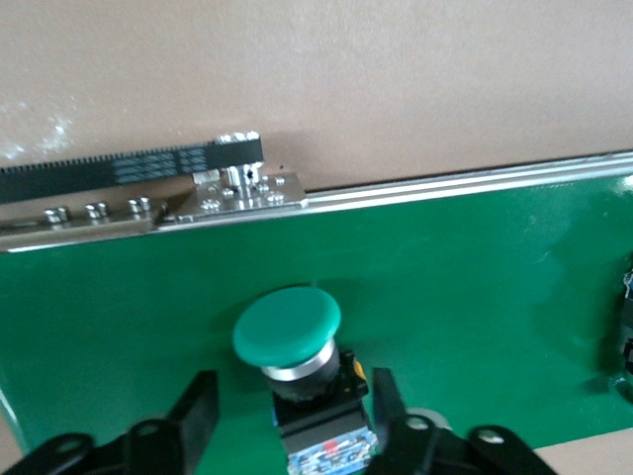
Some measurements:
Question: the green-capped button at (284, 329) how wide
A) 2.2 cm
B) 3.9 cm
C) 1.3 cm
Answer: B) 3.9 cm

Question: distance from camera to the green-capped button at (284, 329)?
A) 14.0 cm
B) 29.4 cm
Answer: A) 14.0 cm

